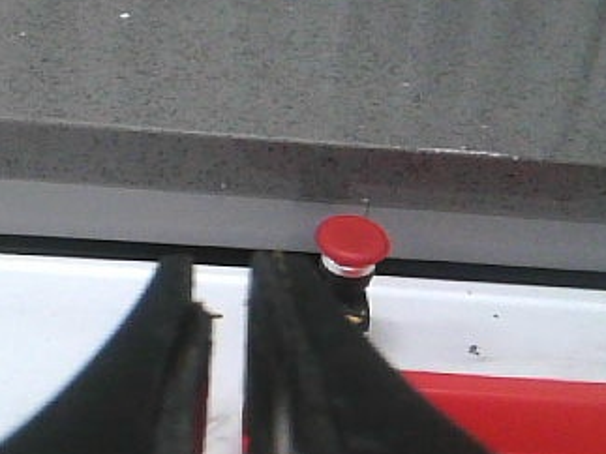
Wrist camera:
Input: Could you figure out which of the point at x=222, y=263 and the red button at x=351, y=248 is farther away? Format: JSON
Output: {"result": "point at x=222, y=263"}
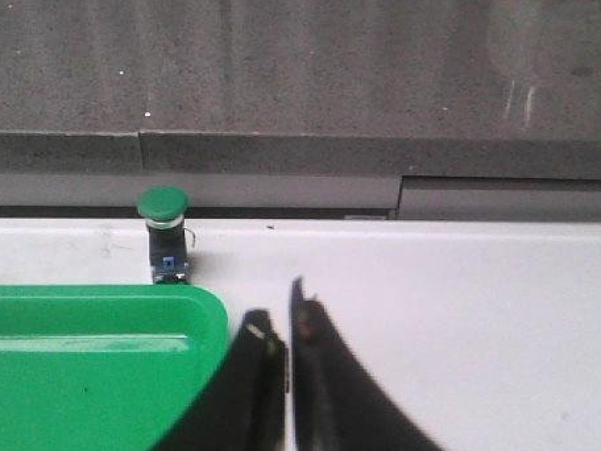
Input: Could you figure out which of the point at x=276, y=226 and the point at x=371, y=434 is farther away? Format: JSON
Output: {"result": "point at x=276, y=226"}
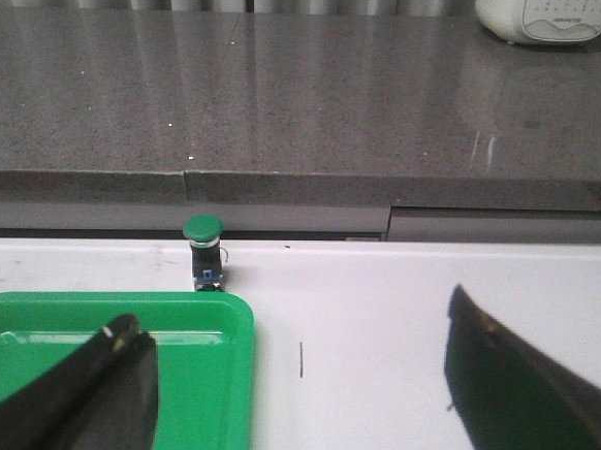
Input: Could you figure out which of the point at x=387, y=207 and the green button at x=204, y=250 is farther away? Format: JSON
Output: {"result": "point at x=387, y=207"}
